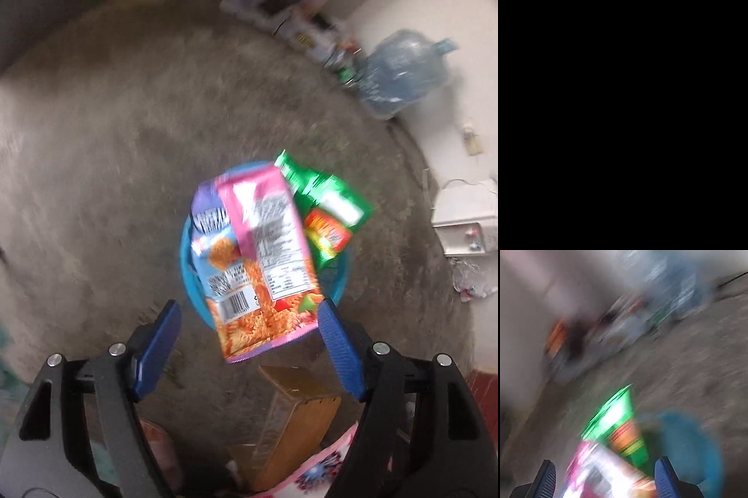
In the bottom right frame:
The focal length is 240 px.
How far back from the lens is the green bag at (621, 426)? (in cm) 33.4 cm.
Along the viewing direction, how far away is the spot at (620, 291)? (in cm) 125.9 cm.
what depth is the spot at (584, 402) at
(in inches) 37.1 in.
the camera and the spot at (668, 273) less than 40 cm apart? No.
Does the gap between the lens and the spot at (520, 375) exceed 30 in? Yes.
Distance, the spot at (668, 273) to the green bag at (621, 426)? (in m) 0.762 m.
